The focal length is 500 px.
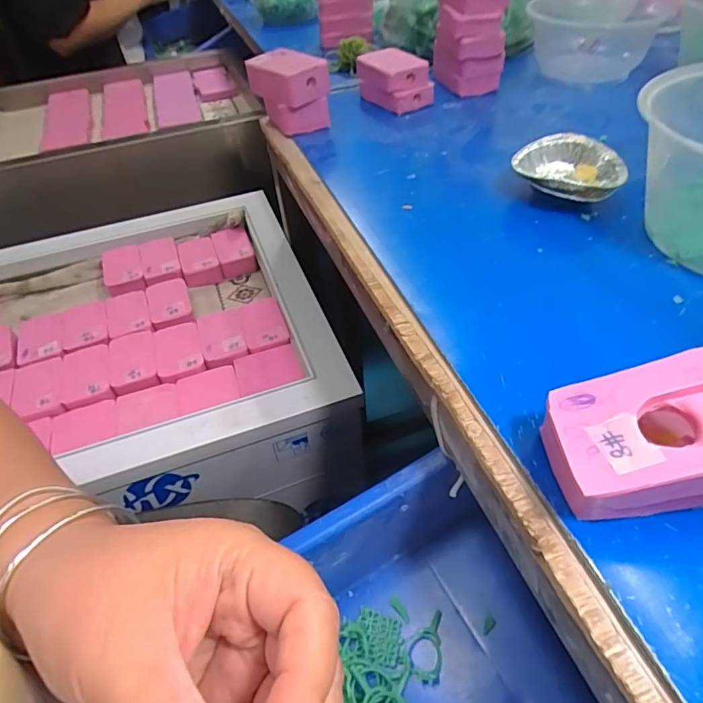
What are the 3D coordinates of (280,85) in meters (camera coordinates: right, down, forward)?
(-0.062, -0.232, 0.434)

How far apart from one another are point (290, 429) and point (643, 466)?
0.314m

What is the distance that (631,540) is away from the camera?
18.7cm

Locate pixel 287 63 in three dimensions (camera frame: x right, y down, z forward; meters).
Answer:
(-0.057, -0.260, 0.451)

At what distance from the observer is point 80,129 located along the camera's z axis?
903mm

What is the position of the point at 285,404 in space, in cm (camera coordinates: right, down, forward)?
(-5.8, 4.7, 44.1)

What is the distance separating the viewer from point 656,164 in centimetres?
30.8

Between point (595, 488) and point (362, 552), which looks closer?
point (595, 488)

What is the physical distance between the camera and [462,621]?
296mm

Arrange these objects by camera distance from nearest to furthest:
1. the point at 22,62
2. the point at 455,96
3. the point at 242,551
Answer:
the point at 242,551 < the point at 455,96 < the point at 22,62

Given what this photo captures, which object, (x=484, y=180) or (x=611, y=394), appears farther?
(x=484, y=180)

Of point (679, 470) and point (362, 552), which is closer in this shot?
point (679, 470)

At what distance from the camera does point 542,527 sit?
19.7cm

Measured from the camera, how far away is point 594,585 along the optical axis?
180 mm

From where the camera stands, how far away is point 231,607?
15.0cm

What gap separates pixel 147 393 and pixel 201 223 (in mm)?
283

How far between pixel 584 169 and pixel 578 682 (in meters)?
0.321

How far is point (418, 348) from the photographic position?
26.9 cm

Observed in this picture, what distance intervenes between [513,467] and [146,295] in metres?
0.496

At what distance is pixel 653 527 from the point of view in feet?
0.620

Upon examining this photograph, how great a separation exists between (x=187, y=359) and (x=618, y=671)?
1.432 feet

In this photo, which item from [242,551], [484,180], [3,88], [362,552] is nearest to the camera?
[242,551]

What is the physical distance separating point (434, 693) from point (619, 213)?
318 mm
